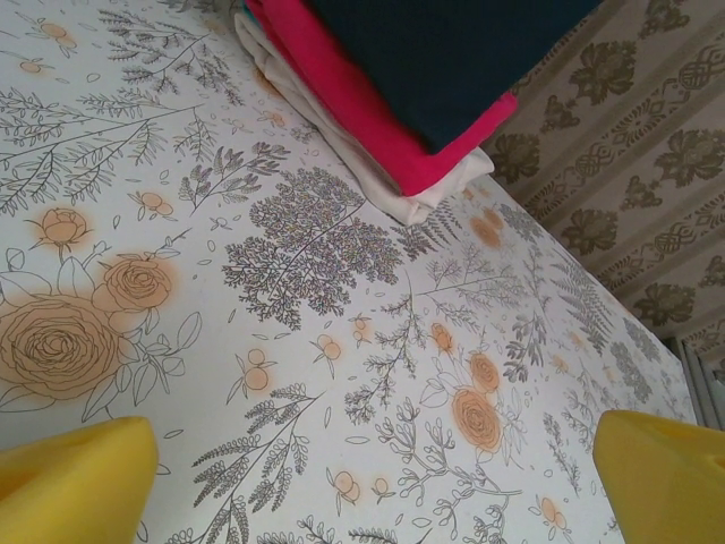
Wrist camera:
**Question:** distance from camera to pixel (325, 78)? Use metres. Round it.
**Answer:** About 0.32 metres from the camera.

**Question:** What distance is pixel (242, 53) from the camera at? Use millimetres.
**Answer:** Maybe 368 millimetres.

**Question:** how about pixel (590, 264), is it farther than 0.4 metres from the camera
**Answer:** yes

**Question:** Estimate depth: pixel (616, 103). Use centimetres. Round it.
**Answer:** Depth: 51 centimetres.

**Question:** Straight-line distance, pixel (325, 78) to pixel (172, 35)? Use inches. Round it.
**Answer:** roughly 5 inches

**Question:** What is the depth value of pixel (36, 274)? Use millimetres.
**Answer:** It's roughly 171 millimetres from the lens.

